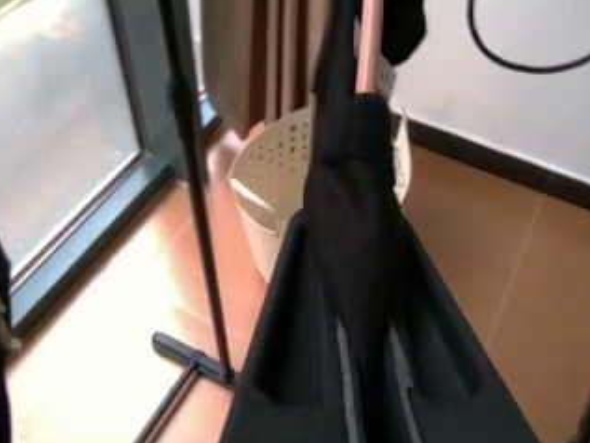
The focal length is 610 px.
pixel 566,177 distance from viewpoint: 5.4 feet.
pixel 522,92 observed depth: 5.0 feet.
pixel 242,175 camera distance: 4.3 feet.
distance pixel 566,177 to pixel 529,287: 1.1 feet.
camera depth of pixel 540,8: 4.4 feet.
